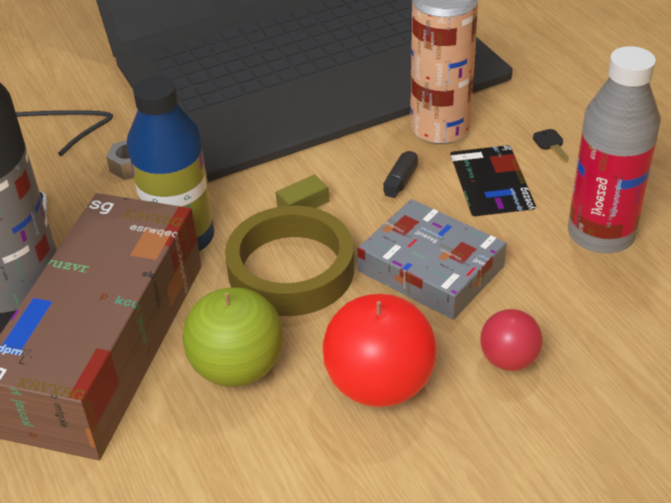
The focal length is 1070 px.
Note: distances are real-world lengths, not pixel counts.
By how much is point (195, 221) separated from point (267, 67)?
0.243 m

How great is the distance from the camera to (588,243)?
2.713ft

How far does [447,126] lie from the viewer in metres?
0.917

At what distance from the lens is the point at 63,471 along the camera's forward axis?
0.697 metres

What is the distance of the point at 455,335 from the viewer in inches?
30.35

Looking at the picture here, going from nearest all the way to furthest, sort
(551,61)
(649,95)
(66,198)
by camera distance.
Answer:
(649,95) → (66,198) → (551,61)

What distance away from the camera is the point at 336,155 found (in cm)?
92.9

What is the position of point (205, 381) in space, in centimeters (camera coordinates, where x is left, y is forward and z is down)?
(9.1, 74.8, 9.1)

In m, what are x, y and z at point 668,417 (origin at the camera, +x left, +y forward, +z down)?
(-0.222, 0.711, 0.110)

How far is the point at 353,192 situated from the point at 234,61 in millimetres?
216

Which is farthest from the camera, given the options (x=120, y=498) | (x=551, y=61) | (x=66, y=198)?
(x=551, y=61)

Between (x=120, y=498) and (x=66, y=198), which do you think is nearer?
(x=120, y=498)

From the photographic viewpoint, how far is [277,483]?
0.684 meters

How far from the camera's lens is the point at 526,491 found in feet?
2.207

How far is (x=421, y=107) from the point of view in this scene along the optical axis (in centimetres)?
91.2

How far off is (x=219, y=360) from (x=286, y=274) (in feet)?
0.449

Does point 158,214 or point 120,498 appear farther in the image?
point 158,214

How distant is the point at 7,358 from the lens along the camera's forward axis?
687 mm

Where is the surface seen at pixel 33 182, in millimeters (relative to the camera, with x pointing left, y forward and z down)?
(203, 718, -47)

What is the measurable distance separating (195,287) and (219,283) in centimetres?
1.8

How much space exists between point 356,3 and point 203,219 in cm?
36.5

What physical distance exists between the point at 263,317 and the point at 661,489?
277 mm
